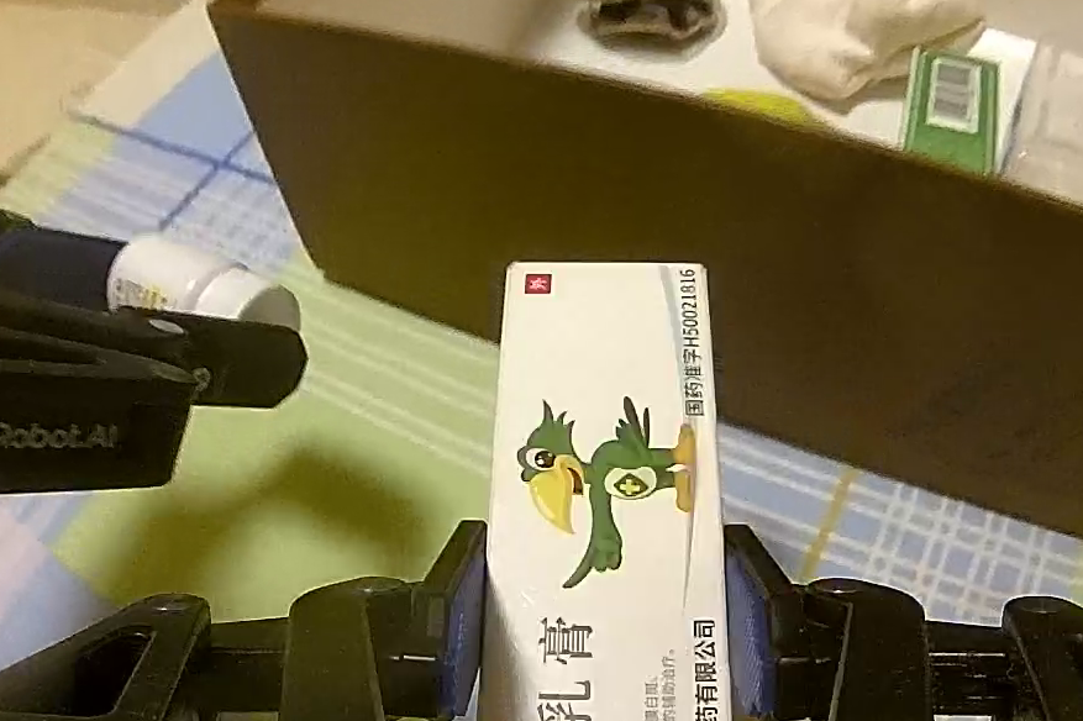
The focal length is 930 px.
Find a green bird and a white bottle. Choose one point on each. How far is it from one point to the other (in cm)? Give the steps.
Green bird: pixel (623, 470), depth: about 13.8 cm
White bottle: pixel (157, 275), depth: about 20.2 cm
Gap across the image: about 11.4 cm
Depth gap = 20.2 - 13.8 = 6.4 cm
Distance = sqrt(gap across the image^2 + depth gap^2) = sqrt(11.4^2 + 6.4^2) = 13.1 cm
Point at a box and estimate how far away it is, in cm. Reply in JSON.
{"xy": [1076, 369], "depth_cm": 19.4}
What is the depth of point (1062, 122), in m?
0.271
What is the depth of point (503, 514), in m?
0.133
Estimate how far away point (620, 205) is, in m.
0.226
